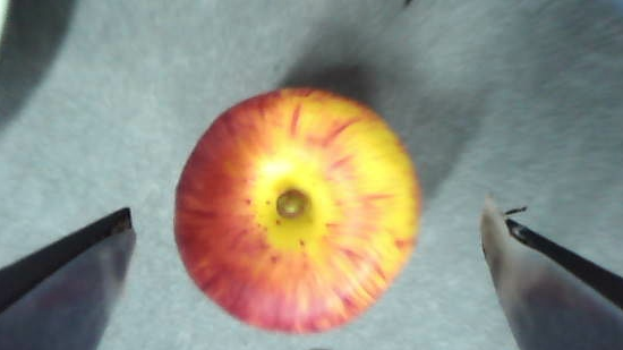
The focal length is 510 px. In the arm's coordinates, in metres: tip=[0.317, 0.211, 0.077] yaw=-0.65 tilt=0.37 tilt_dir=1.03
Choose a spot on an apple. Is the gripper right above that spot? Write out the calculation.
Apple: at (296, 207)
Going straight down, the gripper lands at: (312, 222)
Offset right in the picture: about -0.005 m
Offset up in the picture: about 0.004 m
Picture right, in the arm's axes = (cos(yaw), sin(yaw)) = (cos(-0.65), sin(-0.65)) = (0.796, -0.605)
Picture up, in the arm's axes = (-sin(yaw), cos(yaw)) = (0.605, 0.796)
Move = offset right * picture right + offset up * picture up = -0.005 * (0.796, -0.605) + 0.004 * (0.605, 0.796) = (-0.002, 0.006) m
New position = tip + move = (0.317, 0.211) + (-0.002, 0.006) = (0.315, 0.217) m
Distance to move = sqrt((-0.002)^2 + 0.006^2) = 0.006 m
Lined up (within 0.02 m)? 0.006 < 0.02, so yes
